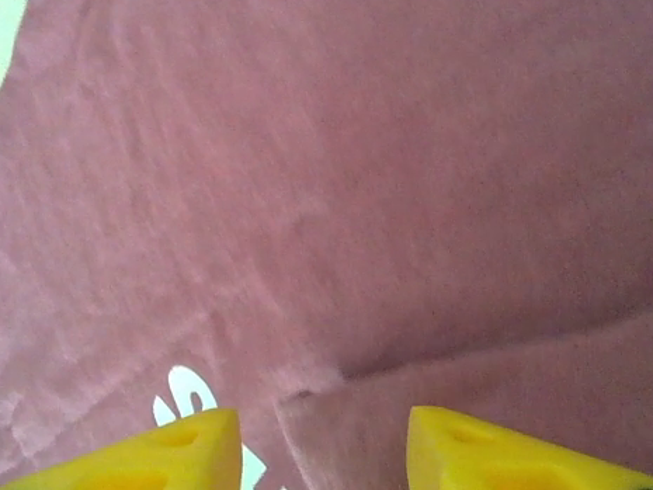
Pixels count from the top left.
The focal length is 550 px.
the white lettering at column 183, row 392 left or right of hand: Left.
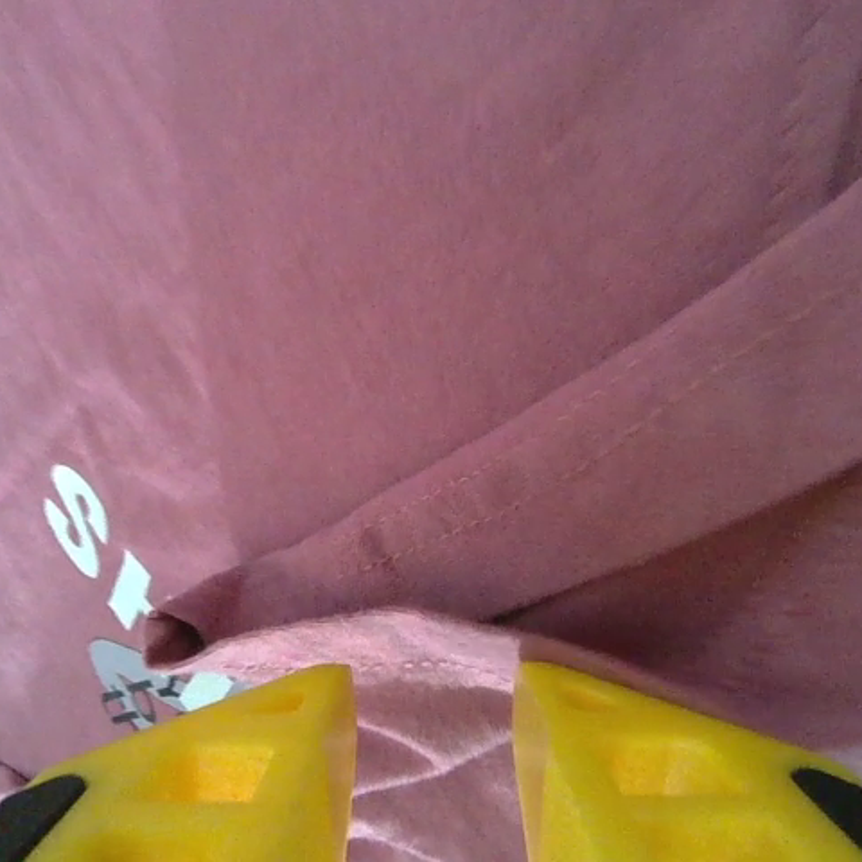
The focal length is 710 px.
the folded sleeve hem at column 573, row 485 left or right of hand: Right.
